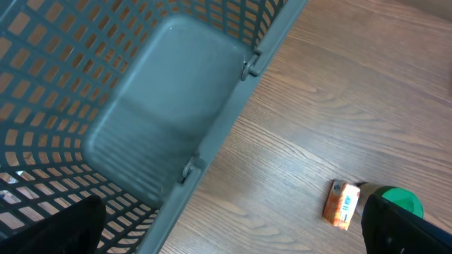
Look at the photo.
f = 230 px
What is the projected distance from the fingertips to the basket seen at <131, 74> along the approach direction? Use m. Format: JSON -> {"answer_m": 0.400}
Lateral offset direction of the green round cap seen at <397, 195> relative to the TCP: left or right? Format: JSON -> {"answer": "right"}
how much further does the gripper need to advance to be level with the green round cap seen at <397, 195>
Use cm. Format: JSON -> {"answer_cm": 19.8}
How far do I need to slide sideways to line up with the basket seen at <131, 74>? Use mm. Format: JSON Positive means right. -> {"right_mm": -199}
